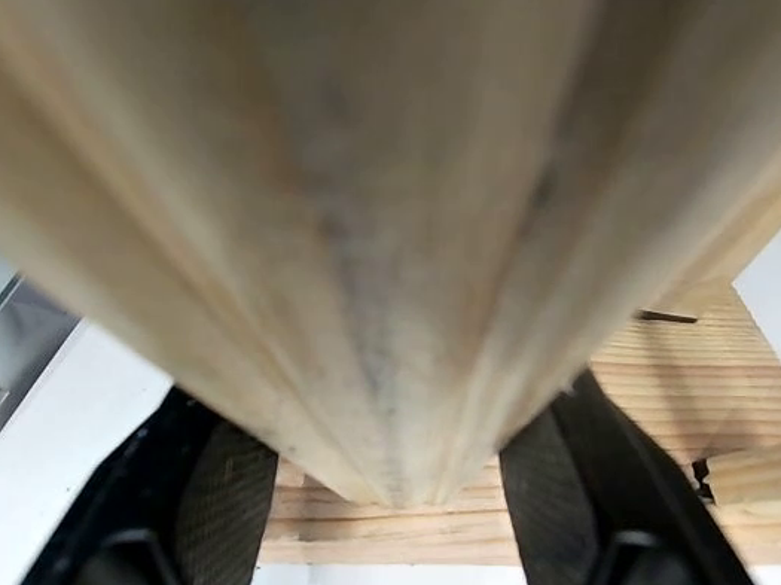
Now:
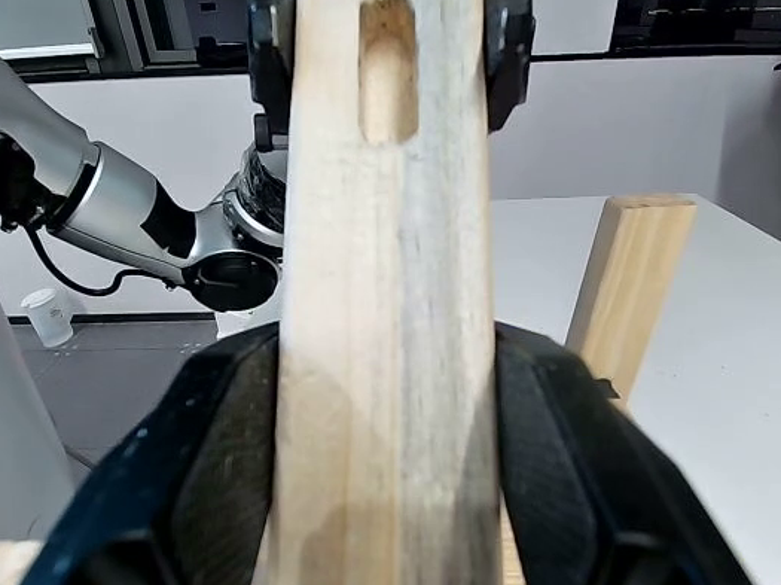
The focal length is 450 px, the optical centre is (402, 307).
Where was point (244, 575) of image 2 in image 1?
on the gripper
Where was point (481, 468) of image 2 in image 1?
moved
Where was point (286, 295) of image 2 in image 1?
moved
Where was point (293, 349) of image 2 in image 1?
moved
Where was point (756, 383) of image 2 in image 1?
out of view
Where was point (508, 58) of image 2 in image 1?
moved
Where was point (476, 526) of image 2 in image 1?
moved
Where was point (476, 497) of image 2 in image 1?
moved
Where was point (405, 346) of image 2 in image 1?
moved
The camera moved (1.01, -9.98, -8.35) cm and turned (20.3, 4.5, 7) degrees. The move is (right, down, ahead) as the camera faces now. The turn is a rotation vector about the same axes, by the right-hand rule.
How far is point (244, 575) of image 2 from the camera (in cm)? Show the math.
Match in image 1: it moves with the camera, so can't triangulate
Depth by eye: about 7.1 cm
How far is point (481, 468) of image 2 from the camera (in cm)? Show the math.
Match in image 1: it moved, so can't triangulate
Depth by eye: about 7.7 cm
